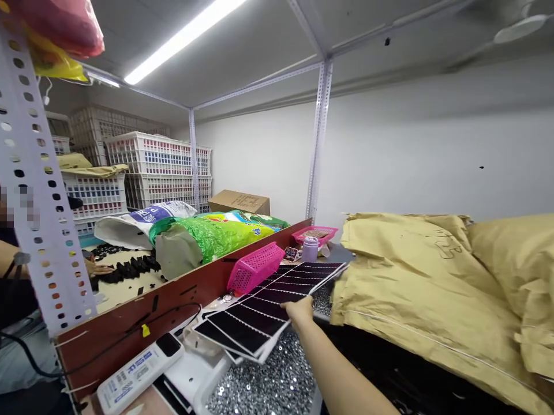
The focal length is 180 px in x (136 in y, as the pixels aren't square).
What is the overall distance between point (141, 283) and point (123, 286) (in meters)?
0.065

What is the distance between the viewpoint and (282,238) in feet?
3.158

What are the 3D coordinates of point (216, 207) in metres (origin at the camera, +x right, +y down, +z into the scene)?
(-0.571, -0.003, 1.623)

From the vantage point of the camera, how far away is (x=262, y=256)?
25.65 inches

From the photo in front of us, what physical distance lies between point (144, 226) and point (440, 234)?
1409 millimetres

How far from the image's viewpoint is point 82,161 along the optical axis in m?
1.144

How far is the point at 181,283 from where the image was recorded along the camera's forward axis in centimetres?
44.3

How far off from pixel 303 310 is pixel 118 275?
0.784 metres

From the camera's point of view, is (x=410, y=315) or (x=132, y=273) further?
(x=132, y=273)

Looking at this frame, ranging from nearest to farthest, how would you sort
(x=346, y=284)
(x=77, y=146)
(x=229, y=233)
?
(x=346, y=284), (x=229, y=233), (x=77, y=146)

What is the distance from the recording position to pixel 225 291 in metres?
0.606

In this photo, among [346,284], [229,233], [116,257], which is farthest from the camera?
[116,257]

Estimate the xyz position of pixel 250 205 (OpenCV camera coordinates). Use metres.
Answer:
(-0.241, -0.020, 1.583)

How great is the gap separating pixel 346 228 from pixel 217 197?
1130 millimetres

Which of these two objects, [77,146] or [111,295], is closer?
[111,295]

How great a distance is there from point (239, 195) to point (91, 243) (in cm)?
116.1

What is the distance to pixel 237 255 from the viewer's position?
0.616 meters

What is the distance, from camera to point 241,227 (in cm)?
73.1

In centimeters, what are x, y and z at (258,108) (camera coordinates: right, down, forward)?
(-21.6, -148.0, 203.5)

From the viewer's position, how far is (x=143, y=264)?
0.798 meters

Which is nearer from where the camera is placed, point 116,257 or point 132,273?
point 132,273

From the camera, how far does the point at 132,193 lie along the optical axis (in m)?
1.458

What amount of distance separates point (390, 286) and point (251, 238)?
452 millimetres
